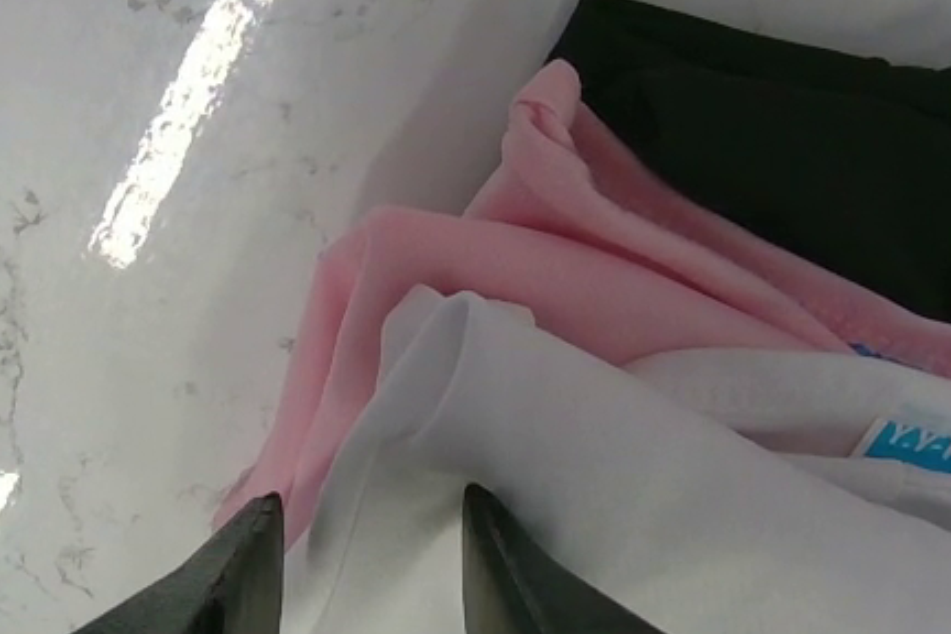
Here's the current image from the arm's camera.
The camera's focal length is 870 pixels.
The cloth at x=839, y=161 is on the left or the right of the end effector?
Right.
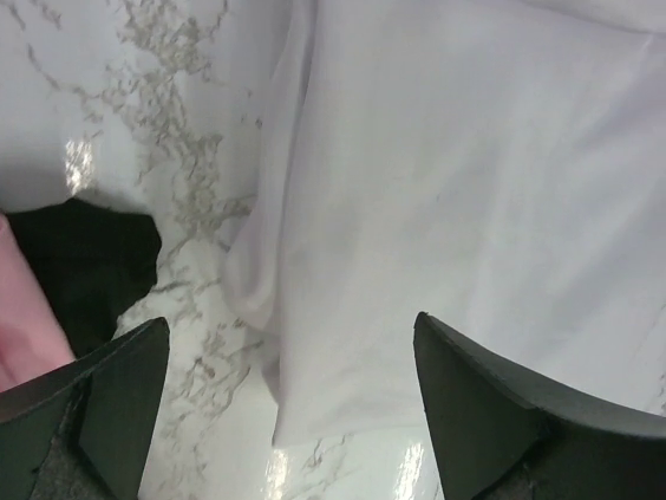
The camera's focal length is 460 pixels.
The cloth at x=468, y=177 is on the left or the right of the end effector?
Right.
